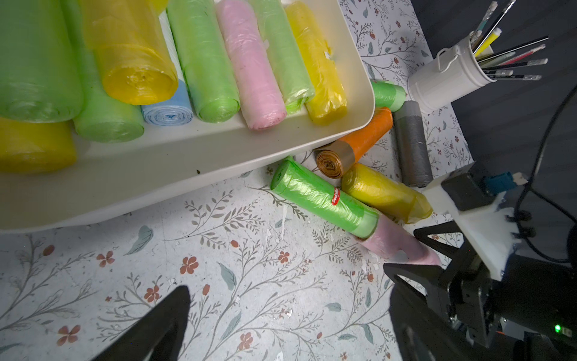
**If this photo were printed as a transparency, would the grey roll at column 409, row 131 appear on the right or left when viewed face-down?
A. left
B. right**
A. left

**Suppose the grey roll at column 409, row 131 is dragged straight away from the green roll at column 297, row 184. Which way does it move in the camera's view, right or left?
A. right
B. left**
A. right

**Looking through the wrist camera, on which side of the gripper would you find the yellow roll at column 371, row 187: right or left?
A. right
B. left**
A. right

**If this scene were split into depth-ordered layers for compositing, would the layer for the grey roll at column 409, row 131 sit above the layer for the green roll at column 297, row 184?
A. yes
B. no**
B. no

